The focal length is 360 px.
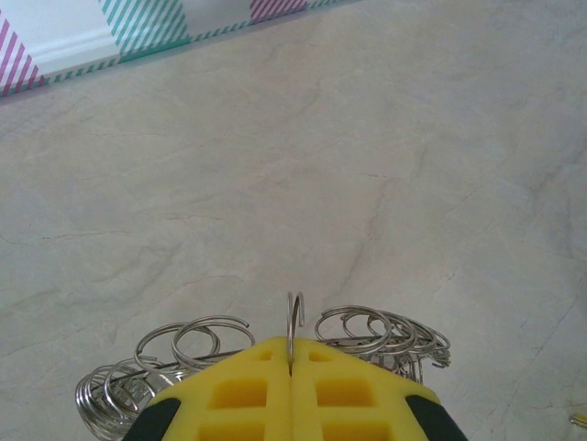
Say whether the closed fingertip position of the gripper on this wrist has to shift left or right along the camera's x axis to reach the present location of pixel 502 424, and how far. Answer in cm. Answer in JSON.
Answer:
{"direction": "right", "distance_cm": 14.5}

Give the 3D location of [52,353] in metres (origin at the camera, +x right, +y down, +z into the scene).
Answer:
(-0.168, 0.094, 0.254)

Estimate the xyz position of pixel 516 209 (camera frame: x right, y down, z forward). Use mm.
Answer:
(213, -12, 333)

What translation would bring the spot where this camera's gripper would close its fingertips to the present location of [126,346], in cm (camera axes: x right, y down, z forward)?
(-11.8, 5.5, 16.6)

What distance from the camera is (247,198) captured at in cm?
32.6

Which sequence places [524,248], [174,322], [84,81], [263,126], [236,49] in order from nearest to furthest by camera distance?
[174,322]
[524,248]
[263,126]
[84,81]
[236,49]

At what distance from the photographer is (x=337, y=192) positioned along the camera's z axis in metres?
0.333

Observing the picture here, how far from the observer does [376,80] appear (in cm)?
41.4

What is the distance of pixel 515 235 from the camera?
0.318m

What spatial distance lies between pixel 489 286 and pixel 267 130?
9.76 inches

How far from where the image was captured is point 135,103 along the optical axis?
38.0cm

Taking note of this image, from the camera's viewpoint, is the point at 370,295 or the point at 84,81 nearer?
the point at 370,295

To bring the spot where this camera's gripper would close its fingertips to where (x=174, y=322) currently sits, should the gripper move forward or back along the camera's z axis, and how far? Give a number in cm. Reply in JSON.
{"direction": "forward", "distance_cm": 17.4}

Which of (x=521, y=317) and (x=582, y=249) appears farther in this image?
(x=582, y=249)

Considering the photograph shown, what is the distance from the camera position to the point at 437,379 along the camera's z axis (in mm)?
256

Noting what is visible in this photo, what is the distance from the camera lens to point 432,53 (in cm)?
44.4

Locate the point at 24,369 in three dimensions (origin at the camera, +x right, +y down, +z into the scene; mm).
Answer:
(-184, 103, 248)

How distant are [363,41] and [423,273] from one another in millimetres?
309

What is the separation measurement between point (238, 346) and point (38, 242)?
0.623 ft

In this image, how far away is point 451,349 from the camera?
0.267m

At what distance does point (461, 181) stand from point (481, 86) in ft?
0.493

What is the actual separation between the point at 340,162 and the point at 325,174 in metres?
0.022

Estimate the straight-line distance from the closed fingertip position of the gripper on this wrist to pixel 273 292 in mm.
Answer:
192

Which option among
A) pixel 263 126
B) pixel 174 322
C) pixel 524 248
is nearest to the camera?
pixel 174 322

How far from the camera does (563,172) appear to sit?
1.175 ft

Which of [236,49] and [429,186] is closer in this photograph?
[429,186]
